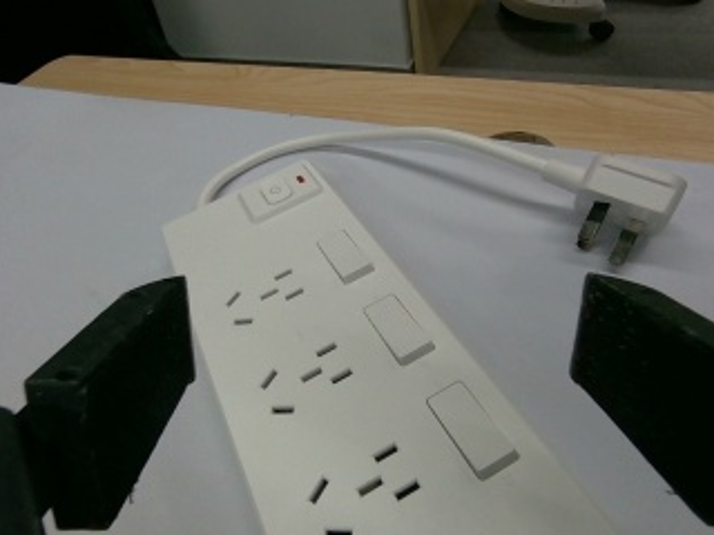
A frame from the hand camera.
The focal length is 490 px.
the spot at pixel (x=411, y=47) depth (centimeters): 141.2
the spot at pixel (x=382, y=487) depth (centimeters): 14.4
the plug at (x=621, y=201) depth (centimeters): 19.6
